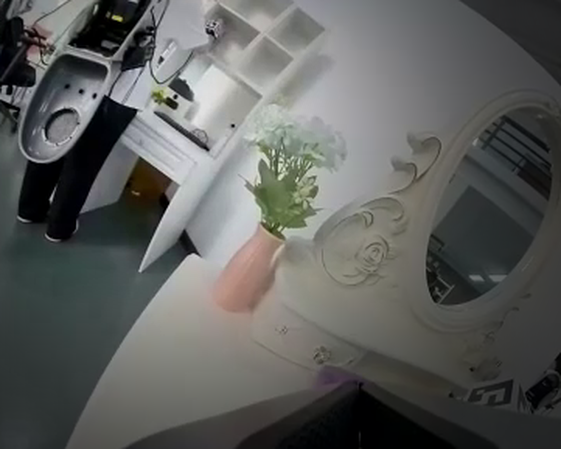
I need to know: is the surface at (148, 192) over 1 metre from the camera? Yes
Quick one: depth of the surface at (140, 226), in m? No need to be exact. 1.8 metres or so.
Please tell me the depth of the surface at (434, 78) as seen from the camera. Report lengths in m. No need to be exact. Roughly 1.2 metres from the viewpoint.
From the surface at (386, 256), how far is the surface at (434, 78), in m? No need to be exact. roughly 1.4 metres
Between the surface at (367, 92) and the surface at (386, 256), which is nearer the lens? the surface at (386, 256)
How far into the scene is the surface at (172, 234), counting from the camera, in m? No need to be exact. Somewhere near 1.7 metres.
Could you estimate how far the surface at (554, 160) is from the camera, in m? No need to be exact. The depth is 0.4 metres.
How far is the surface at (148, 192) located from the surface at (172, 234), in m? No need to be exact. 0.8 metres
